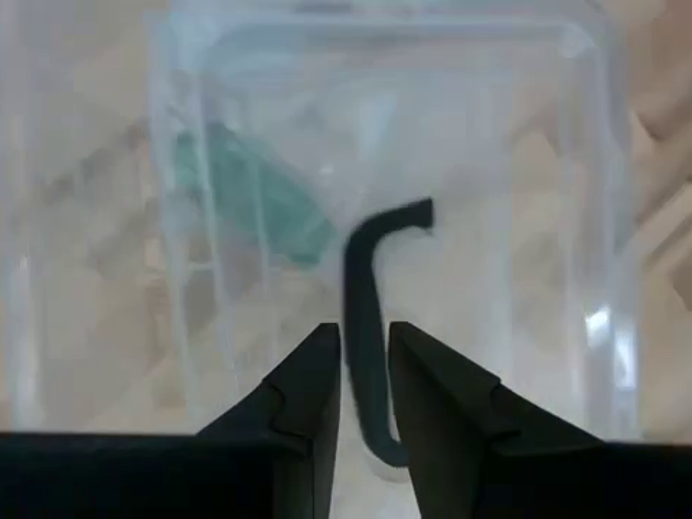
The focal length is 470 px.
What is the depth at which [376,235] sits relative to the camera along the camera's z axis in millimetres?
349

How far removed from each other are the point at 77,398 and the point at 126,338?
1.98 inches

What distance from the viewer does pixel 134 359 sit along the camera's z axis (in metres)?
0.30

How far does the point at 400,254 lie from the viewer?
0.35 metres

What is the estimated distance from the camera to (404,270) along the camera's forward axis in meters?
0.36

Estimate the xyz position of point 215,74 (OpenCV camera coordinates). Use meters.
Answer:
(-0.090, -0.127, 0.314)

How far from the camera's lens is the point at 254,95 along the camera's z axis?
321 millimetres

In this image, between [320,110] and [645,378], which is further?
[645,378]

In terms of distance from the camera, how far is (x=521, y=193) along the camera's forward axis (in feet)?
1.26

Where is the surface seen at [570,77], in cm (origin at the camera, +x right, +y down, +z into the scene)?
(18.1, -14.8, 39.4)

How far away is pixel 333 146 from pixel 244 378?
0.18 meters

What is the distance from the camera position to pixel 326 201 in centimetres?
33.7

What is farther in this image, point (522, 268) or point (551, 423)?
point (522, 268)

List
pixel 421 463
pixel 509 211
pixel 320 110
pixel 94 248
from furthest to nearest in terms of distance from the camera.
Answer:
1. pixel 509 211
2. pixel 320 110
3. pixel 94 248
4. pixel 421 463

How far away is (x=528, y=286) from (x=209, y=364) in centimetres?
25.6

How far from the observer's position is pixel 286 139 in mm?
328

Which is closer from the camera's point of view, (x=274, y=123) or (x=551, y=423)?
(x=551, y=423)

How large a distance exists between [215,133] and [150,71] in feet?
0.19

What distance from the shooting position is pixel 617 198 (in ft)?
1.35

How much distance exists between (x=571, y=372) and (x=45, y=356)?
15.80 inches

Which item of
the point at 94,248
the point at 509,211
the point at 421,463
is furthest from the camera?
the point at 509,211

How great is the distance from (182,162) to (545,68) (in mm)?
294

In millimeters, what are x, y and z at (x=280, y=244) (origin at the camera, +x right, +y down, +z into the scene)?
(-47, -11, 329)
